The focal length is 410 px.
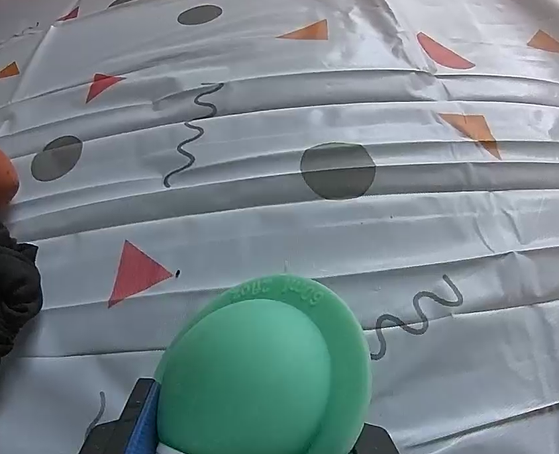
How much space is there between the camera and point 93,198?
16.8 centimetres

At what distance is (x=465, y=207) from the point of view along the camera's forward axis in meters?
0.154

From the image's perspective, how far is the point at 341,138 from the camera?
0.176 meters

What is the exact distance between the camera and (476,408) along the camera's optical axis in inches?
4.43

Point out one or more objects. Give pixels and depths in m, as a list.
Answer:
- patterned sheet (373, 120): 0.181 m
- green squeeze bottle (254, 392): 0.089 m

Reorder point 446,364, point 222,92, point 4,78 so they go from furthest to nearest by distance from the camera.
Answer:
1. point 4,78
2. point 222,92
3. point 446,364

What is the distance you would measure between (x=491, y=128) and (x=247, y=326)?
157mm

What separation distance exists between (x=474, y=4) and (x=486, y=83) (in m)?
0.093

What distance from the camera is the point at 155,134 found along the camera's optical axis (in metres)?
0.186

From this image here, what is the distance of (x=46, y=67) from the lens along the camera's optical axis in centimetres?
24.0

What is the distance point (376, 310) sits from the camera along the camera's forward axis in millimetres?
134

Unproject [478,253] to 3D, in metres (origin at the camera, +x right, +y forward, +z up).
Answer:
(0.076, 0.143, -0.008)

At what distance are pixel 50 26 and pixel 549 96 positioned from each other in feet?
1.251

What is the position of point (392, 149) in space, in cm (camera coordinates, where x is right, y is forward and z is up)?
(4.9, 17.1, 3.4)

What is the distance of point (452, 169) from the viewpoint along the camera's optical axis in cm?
16.5

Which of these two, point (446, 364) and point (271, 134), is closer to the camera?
point (446, 364)

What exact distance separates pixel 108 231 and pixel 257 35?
14.9 cm

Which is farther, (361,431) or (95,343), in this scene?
(95,343)
